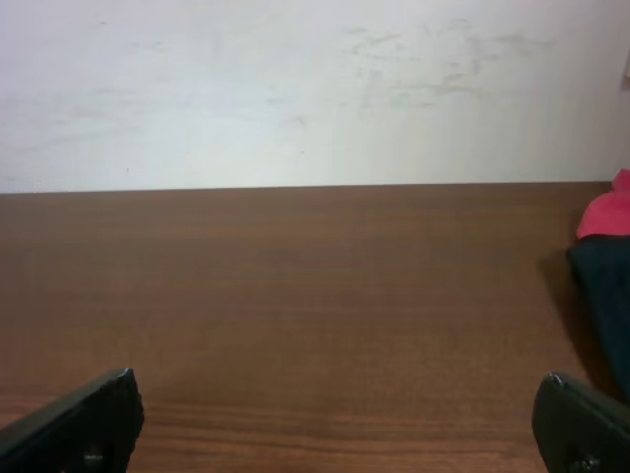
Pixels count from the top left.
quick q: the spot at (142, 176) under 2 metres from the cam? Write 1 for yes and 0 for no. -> 1
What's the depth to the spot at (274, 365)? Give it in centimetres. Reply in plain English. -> From where the picture was taken, the spot at (274, 365) is about 33.1 centimetres away.
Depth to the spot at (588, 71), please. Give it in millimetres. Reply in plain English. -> Along the camera's viewing axis, the spot at (588, 71) is 515 millimetres out.
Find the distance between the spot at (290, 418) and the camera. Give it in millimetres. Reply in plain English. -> The range from the camera to the spot at (290, 418) is 289 millimetres.
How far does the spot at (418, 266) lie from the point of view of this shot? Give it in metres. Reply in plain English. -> The spot at (418, 266) appears at a camera distance of 0.433 metres.
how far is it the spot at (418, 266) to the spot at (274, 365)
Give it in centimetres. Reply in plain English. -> Straight-line distance, the spot at (418, 266) to the spot at (274, 365): 18.4 centimetres.
